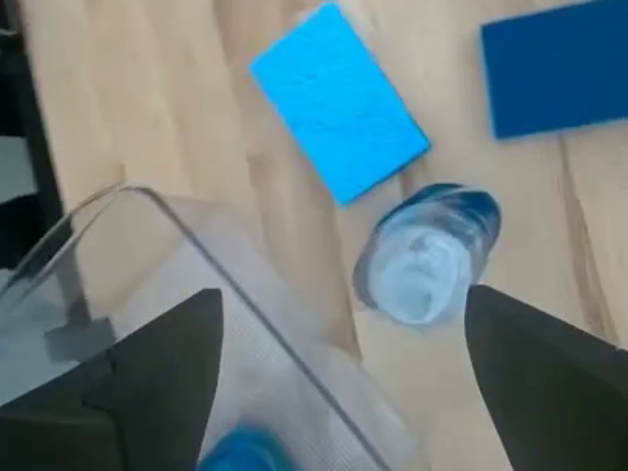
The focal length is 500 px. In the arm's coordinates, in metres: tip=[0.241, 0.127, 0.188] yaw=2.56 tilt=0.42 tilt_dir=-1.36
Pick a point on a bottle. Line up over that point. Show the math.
Bottle: at (425, 252)
Where the gripper would land: (375, 277)
Error right in the picture ≈ 0.013 m
Error up in the picture ≈ 0.007 m
Picture right, in the arm's axes = (cos(yaw), sin(yaw)) = (cos(2.56), sin(2.56)) = (-0.836, 0.549)
Picture up, in the arm's axes = (-sin(yaw), cos(yaw)) = (-0.549, -0.836)
Move = error right · picture right + error up · picture up = 0.013 · (-0.836, 0.549) + 0.007 · (-0.549, -0.836) = (-0.015, 0.001) m
New position = tip + move = (0.241, 0.127) + (-0.015, 0.001) = (0.226, 0.128) m
Distance to move = √((-0.015)² + 0.001²) = 0.015 m
Already lined up (within 0.02 m)? 0.015 < 0.02, so yes
